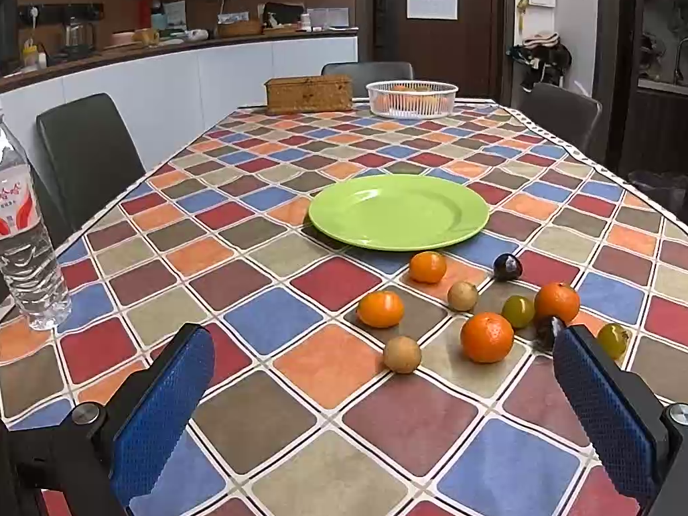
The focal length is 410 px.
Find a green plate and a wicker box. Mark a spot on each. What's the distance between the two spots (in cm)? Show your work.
Green plate: pixel (382, 212), depth ≈ 52.4 cm
Wicker box: pixel (308, 92), depth ≈ 115.3 cm
Difference in the image plane ≈ 41.0 cm
Depth difference = 115.3 - 52.4 = 62.9 cm
Distance = sqrt(difference in the image plane^2 + depth difference^2) = sqrt(41.0^2 + 62.9^2) = 75.1 cm
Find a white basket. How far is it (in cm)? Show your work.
Position in the image: (401, 98)
Edges: (369, 99), (454, 99)
Span in the image = 454 - 369 = 85 px
True span ≈ 23.5 cm
Depth = focal length * true span / span in the image = 410 * 23.5 / 85 = 113.4 cm
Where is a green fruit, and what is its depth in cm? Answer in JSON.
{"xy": [516, 309], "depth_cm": 31.9}
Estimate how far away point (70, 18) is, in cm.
127.6
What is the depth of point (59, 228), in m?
0.740
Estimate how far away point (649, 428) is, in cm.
6.0
